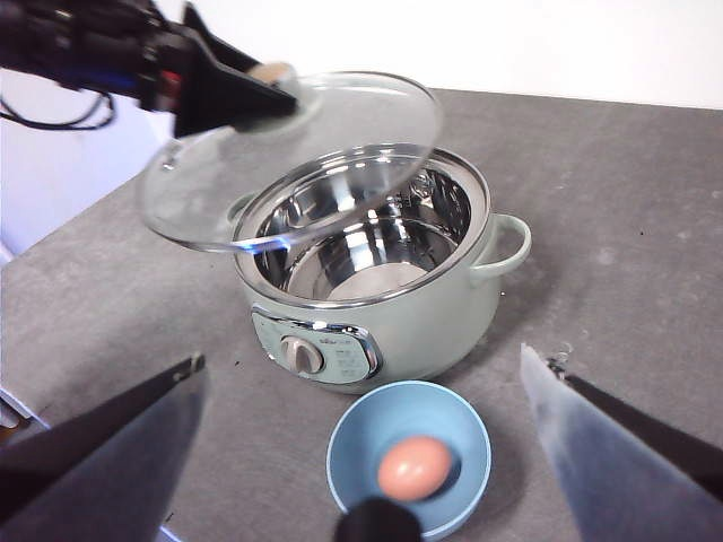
Measured in 3D, the distance from the egg near (415, 468) to the lid near (211, 177) is 0.293 m.
In this image, the depth of the lid is roughly 0.446 m.
Measured across, the egg comes to 0.055 m.
